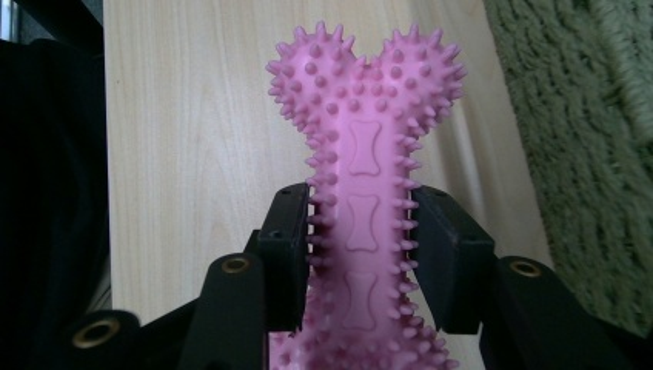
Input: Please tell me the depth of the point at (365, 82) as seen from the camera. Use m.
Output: 0.08m
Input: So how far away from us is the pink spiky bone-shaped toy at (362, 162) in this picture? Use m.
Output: 0.08m
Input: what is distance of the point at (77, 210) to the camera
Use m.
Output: 0.27m
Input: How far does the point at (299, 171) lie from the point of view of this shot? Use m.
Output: 0.19m
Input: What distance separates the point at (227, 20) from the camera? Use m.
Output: 0.22m
